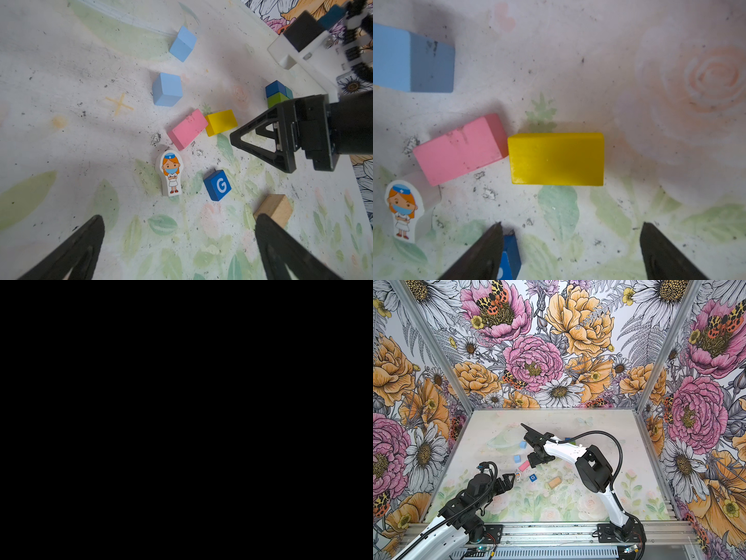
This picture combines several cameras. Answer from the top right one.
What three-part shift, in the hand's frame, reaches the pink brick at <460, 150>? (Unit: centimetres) 7.2 to the left / 2.7 up / 3.7 forward
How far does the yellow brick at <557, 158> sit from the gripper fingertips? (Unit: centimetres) 4.0
